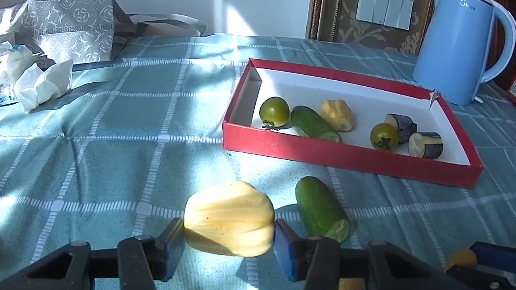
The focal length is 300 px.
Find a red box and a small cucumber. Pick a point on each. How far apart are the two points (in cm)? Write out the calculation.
Red box: pixel (372, 97), depth ≈ 41.8 cm
Small cucumber: pixel (323, 216), depth ≈ 21.4 cm
Offset in the image plane ≈ 20.3 cm
Depth offset = 41.8 - 21.4 = 20.4 cm
Distance = √(offset in the image plane² + depth offset²) = √(20.3² + 20.4²) = 28.8 cm
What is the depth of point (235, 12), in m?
0.74
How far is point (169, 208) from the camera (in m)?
0.25
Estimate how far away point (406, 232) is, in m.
0.23
